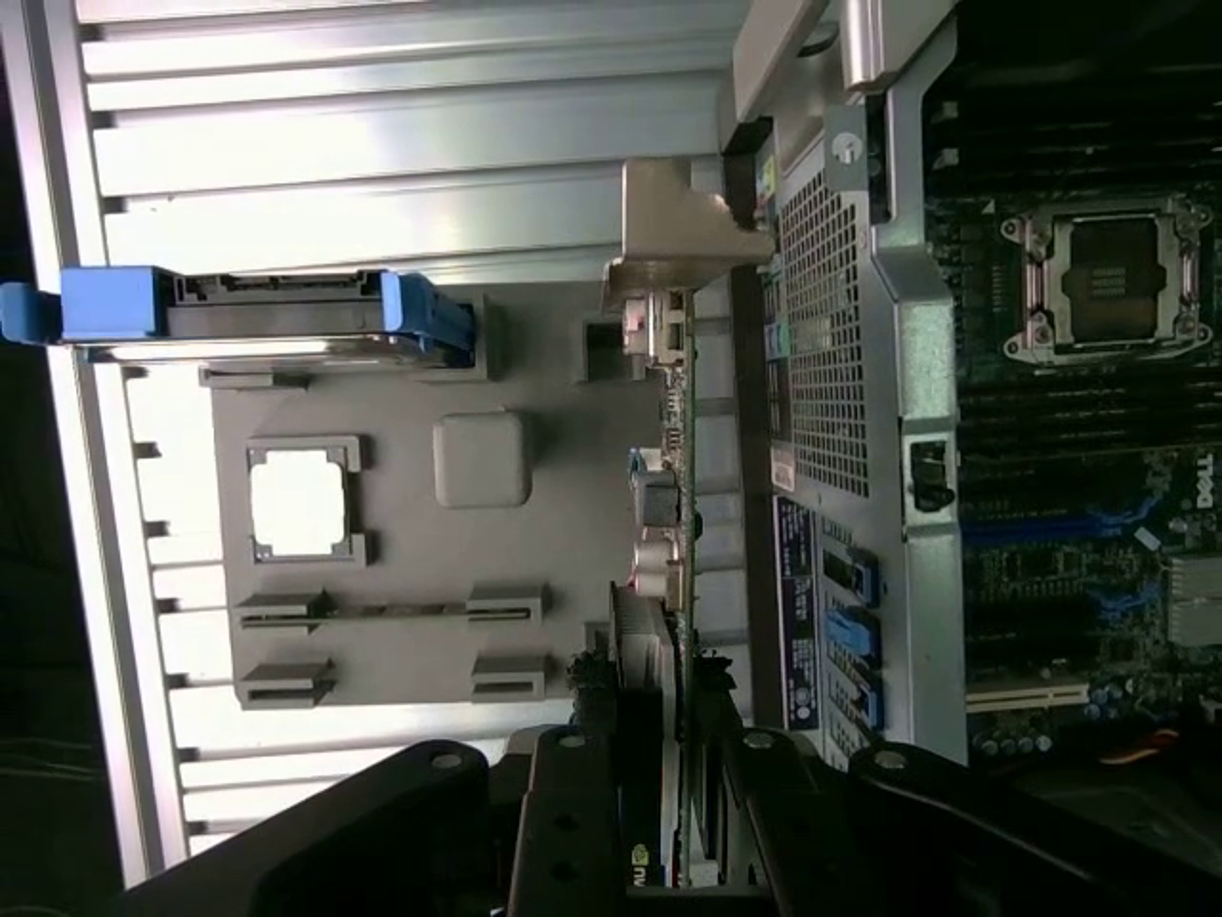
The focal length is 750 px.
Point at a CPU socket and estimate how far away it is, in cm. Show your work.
Location: (1114, 268)
Edge pixels: (1024, 287), (1197, 276)
Size in the image = sqrt((1197 - 1024)^2 + (287 - 276)^2) = 173 px
Real size: about 8.5 cm
Depth = focal length * real size / size in the image = 750 * 8.5 / 173 = 36.8 cm
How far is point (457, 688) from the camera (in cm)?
38.0
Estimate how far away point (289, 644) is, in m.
0.376
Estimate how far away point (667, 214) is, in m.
0.126
